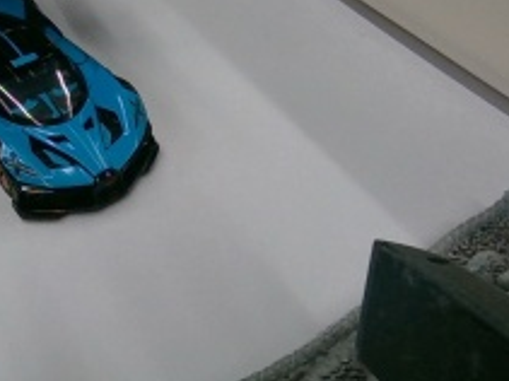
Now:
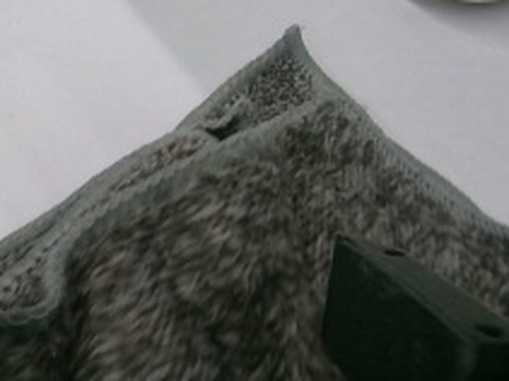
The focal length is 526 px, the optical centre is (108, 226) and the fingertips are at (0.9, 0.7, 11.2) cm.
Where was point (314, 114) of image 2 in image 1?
out of view
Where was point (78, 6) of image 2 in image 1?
[285, 157]
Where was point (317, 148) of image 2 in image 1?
out of view
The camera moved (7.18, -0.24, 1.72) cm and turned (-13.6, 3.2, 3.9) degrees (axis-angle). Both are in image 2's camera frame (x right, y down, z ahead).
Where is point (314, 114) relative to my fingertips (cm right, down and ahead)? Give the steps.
Same point in image 1: out of view, so can't triangulate
Depth by eye ≈ 15.6 cm
Right of the camera = (x - centre x) × depth / focal length = (314 - 108) × 15.6 / 526 = 6.1 cm
Down from the camera = (y - centre y) × depth / focal length = (114 - 226) × 15.6 / 526 = -3.3 cm
From the fingertips = (right, down, depth) - fingertips = (6.1, -3.3, 15.6) - (0.9, 0.7, 11.2) = (5.2, -4.0, 4.4) cm
Would the fingertips close on that exact spot? no
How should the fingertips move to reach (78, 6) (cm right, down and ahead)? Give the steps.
Same point in image 1: (285, 157)
Lens distortion: small
With the camera's turn undone = (285, 157) rotated by (13.6, -3.2, -3.9) degrees = (253, 14)
Parallax in x = 253 - 78 = 175 px
Pixels from centre = 253 - 108 = 145 px
Depth = (focal length × move right - pixels from centre × move ahead) / parallax = (526 × 7.18 - 145 × 1.72) / 175 = (3776.68 - 249.4) / 175 = 3527.28 / 175 = 20.2 cm
Right of the camera = (x - centre x) × depth / focal length = (78 - 108) × 20.2 / 526 = -1.2 cm
Down from the camera = (y - centre y) × depth / focal length = (6 - 226) × 20.2 / 526 = -8.4 cm
From the fingertips = (right, down, depth) - fingertips = (-1.2, -8.4, 20.2) - (0.9, 0.7, 11.2) = (-2.1, -9.1, 9.0) cm
Would the fingertips close on that exact spot? no
